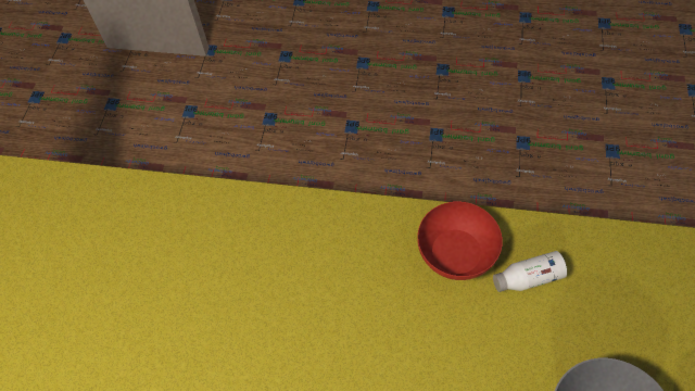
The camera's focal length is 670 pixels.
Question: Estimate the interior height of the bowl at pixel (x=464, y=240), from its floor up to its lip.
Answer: ~5 centimetres

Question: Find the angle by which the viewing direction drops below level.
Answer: ~59 degrees

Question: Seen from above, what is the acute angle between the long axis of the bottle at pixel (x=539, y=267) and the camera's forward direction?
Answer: ~78 degrees

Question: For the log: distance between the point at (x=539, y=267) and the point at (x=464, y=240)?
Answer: ~14 centimetres

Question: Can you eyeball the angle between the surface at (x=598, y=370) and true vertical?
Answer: ~21 degrees

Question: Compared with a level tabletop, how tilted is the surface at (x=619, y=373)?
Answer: ~69 degrees

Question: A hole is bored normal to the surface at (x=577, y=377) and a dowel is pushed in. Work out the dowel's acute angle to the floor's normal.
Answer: ~69 degrees

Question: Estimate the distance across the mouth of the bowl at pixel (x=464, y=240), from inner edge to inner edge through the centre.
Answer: ~14 centimetres

